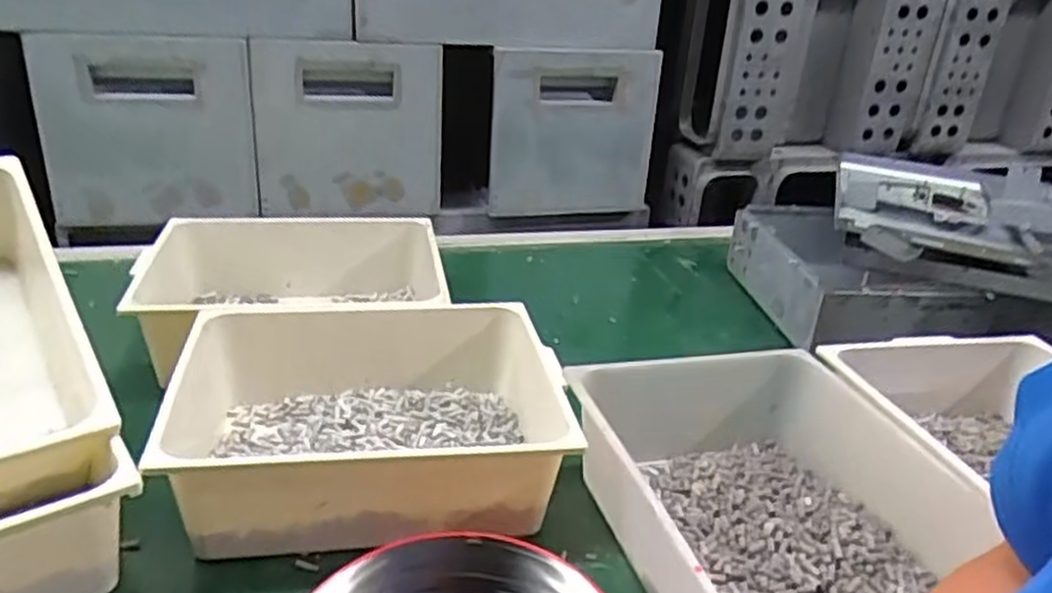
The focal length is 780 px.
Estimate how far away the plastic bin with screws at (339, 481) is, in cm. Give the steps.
Opposite edges: (138, 464), (584, 433)
Real span ≈ 44.1 cm
Apparent span = √((584 − 138)² + (464 − 433)²) = 447 px
Distance = focal length × real span ÷ apparent span = 780 × 44.1 ÷ 447 = 77.0 cm
